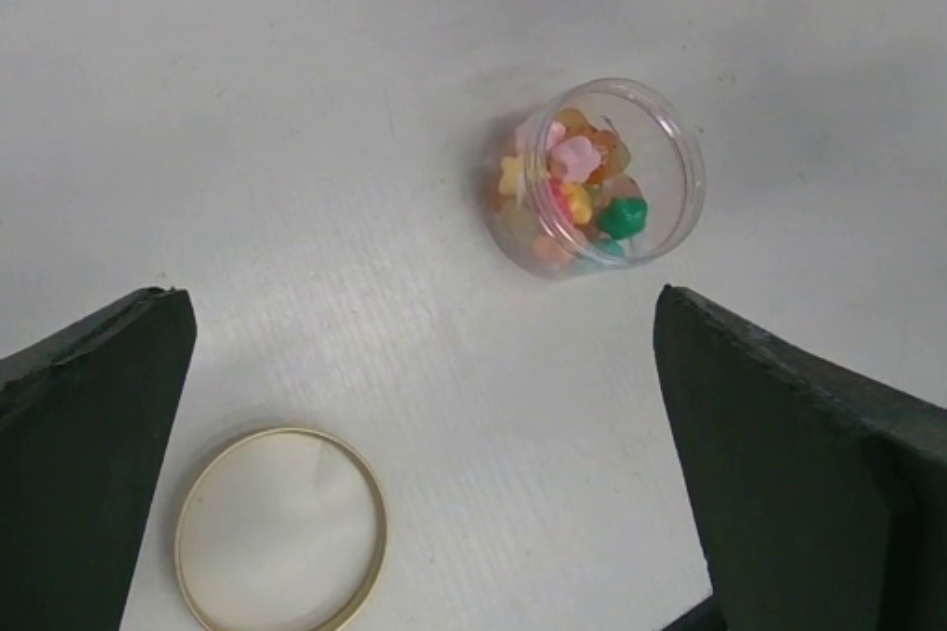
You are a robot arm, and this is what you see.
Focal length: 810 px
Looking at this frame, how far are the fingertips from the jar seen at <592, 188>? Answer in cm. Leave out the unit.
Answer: 22.9
